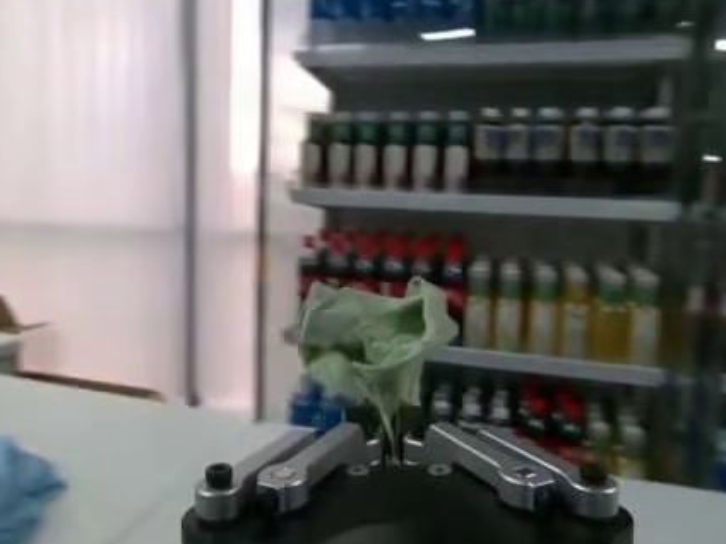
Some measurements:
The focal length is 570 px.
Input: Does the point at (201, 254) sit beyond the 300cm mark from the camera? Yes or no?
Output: no
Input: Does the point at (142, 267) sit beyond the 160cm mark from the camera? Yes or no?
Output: yes
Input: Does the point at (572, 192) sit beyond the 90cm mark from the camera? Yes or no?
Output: yes
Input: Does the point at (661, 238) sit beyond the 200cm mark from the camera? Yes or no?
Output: no
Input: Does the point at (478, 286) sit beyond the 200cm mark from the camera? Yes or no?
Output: no
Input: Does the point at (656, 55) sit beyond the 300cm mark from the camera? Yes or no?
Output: no
